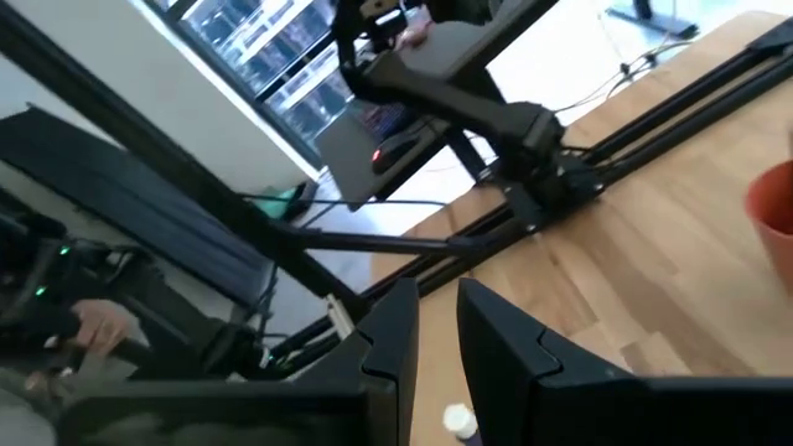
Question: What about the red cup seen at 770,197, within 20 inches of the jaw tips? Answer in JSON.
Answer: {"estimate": true}

